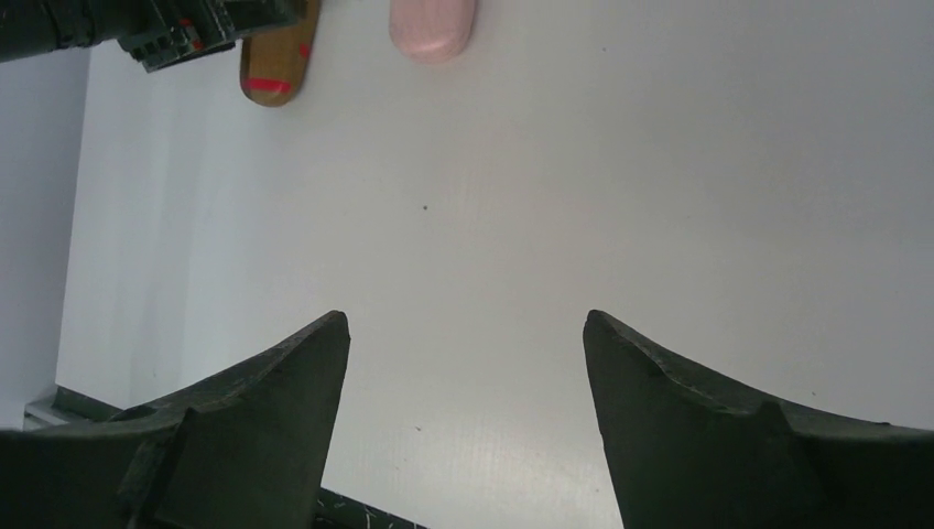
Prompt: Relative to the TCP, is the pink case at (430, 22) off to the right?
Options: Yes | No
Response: No

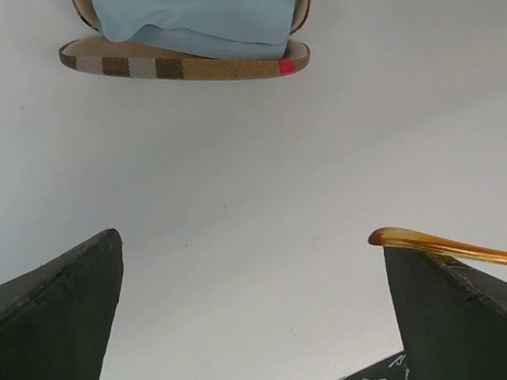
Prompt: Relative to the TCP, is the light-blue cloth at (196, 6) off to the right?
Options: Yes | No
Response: No

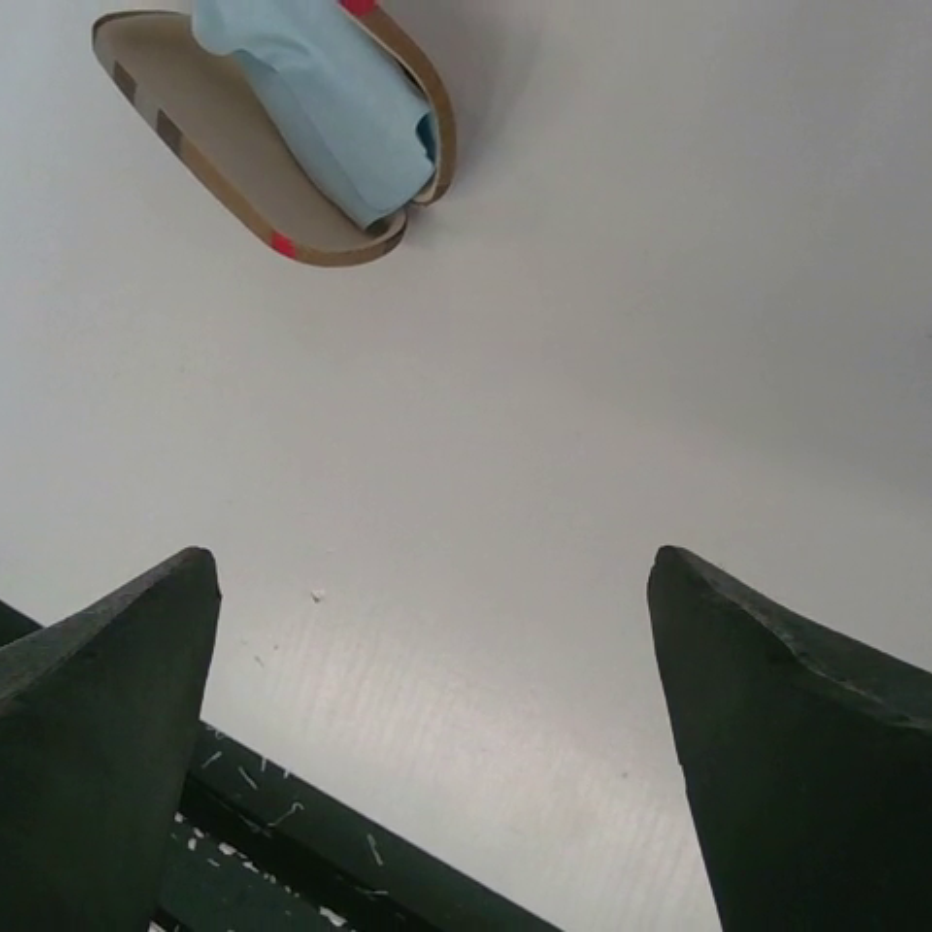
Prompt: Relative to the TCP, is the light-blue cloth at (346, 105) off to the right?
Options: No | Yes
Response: No

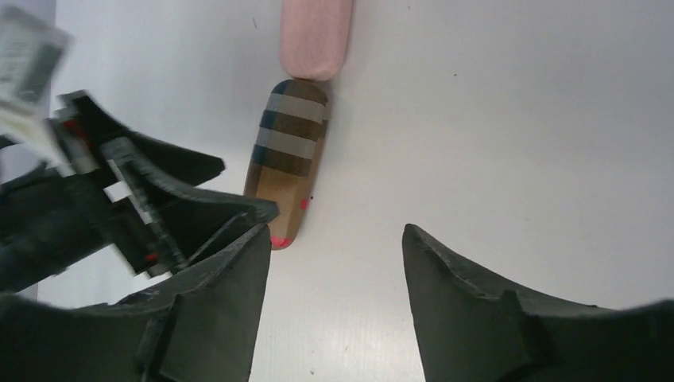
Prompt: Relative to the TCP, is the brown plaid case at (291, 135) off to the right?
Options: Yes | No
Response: No

